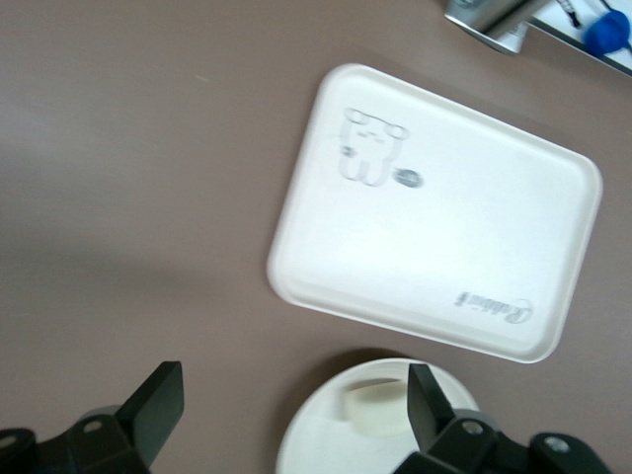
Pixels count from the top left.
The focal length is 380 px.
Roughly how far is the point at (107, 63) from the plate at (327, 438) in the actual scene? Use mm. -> Close to 372 mm.
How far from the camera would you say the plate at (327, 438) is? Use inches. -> That's 13.7 in.
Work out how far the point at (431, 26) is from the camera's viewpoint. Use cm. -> It's about 35.8 cm away.
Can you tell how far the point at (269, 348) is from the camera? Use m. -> Depth: 0.343 m.
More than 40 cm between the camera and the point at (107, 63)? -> No
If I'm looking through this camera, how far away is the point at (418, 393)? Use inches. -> 5.3 in, roughly.
